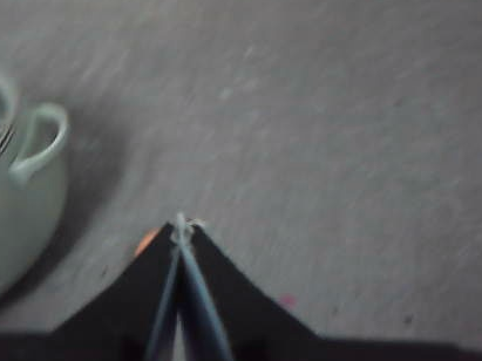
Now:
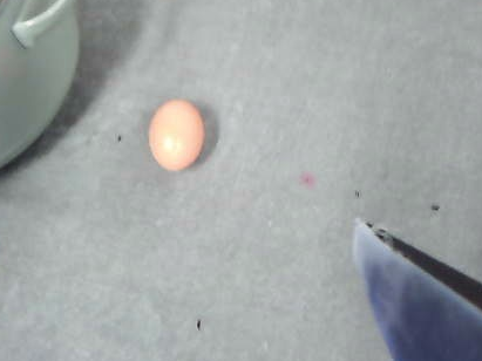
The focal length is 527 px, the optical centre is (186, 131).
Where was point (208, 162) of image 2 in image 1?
hidden
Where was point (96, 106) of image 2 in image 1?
[82, 244]
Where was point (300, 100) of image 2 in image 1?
[272, 228]
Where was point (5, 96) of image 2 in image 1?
out of view
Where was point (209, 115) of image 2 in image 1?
hidden
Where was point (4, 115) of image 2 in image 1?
out of view
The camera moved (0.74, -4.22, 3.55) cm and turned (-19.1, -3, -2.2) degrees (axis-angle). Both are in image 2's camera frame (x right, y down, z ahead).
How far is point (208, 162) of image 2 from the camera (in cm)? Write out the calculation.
Match in image 1: hidden, so can't triangulate
Depth by eye ≈ 41.9 cm
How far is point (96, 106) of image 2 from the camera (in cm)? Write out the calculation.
Match in image 1: (82, 244)
Lens distortion: small
Corrected for the turn = (82, 244) rotated by (19.1, 3, 2.2) degrees = (111, 63)
Disparity in y = 63 − 106 = -43 px
Pixels from centre = 63 − 131 = -68 px
Depth = (focal length × move down − pixels from centre × move ahead) / disparity = (527 × (-4.22) − (-68) × 3.55) / (-43) = (-2223.94 − (-241.4)) / (-43) = -1982.54 / (-43) = 46.1 cm
